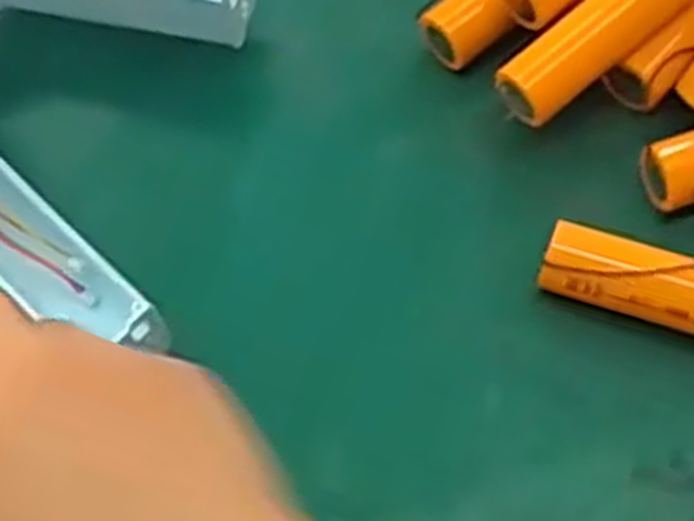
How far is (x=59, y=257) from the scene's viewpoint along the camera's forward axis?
335 mm

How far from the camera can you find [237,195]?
1.191 feet

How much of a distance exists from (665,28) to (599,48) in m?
0.026

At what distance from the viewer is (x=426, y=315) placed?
0.349 meters

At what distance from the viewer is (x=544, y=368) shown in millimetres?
343

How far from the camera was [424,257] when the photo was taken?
359mm

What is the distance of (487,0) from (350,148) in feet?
0.218

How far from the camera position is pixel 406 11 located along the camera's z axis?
1.302 ft

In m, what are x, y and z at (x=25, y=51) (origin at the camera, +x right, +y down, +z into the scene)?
(-0.113, -0.073, 0.398)

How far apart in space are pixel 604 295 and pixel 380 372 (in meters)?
0.071

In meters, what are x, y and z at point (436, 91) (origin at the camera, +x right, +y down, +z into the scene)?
(0.031, -0.057, 0.383)

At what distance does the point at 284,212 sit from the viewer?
14.28 inches

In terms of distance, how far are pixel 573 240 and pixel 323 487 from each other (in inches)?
4.06

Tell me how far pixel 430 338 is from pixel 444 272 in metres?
0.023

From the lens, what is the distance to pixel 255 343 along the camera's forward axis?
34.1 cm

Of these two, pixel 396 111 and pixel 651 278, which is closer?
pixel 651 278

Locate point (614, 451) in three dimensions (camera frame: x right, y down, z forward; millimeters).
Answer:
(79, 56, 332)

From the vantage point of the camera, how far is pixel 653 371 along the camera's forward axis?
34.3cm

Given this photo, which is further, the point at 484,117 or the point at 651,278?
the point at 484,117

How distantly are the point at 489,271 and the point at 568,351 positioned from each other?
0.035m
